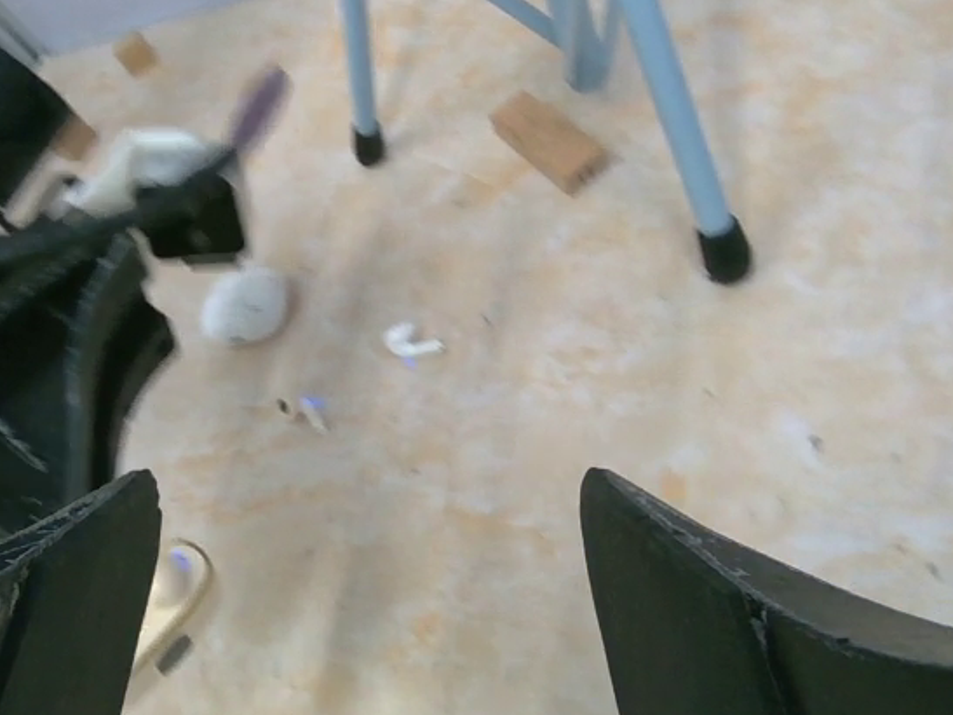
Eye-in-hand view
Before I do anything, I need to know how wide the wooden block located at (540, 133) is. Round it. 3 centimetres
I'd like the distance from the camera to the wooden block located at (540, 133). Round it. 41 centimetres
